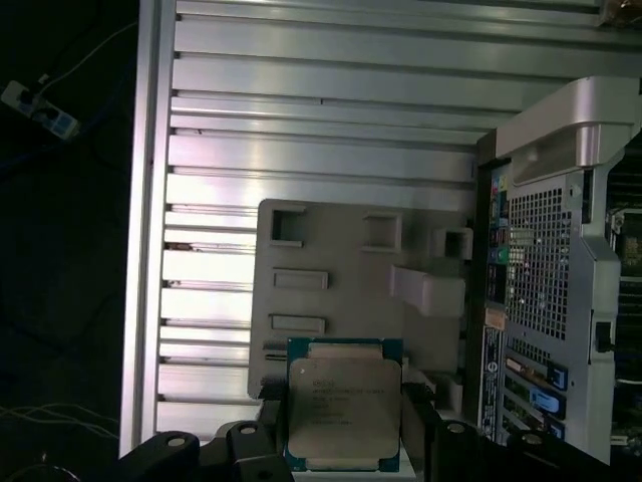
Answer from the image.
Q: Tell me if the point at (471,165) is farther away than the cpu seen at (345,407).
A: yes
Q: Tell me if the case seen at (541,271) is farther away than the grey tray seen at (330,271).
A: no
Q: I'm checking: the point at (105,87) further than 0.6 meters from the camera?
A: yes
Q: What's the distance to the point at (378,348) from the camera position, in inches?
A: about 6.0 inches
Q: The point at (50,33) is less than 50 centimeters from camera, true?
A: no
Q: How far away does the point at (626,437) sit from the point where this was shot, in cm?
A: about 40.7 centimeters
